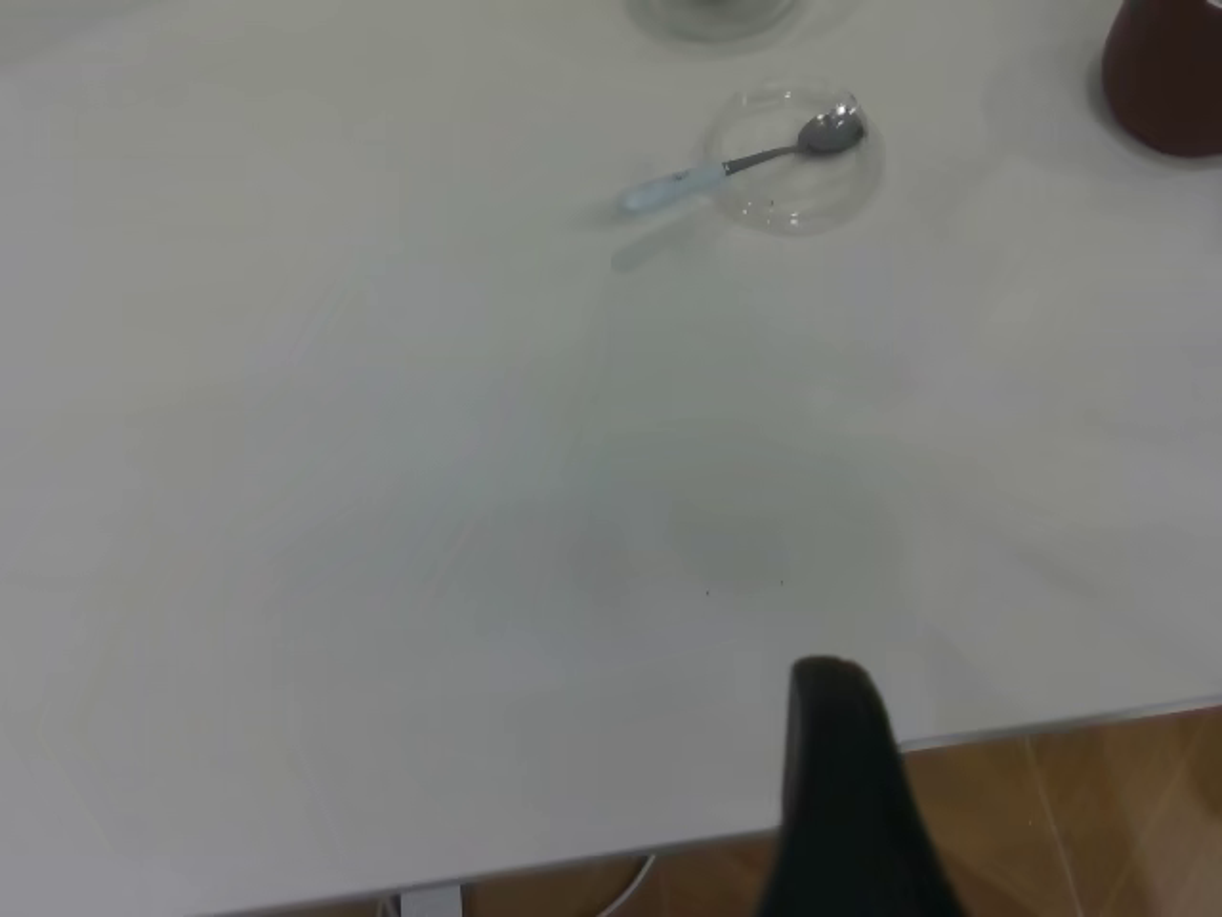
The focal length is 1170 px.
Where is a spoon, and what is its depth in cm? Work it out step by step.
Pixel: (833, 132)
Endpoints: (638, 213), (862, 116)
Apparent size = sqrt((862 - 638)^2 + (213 - 116)^2) = 244 px
Actual size ≈ 12.4 cm
Depth = focal length * actual size / apparent size = 1170 * 12.4 / 244 = 59.5 cm
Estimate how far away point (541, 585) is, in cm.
48.7
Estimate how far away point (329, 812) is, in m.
0.450
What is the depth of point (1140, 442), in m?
0.505
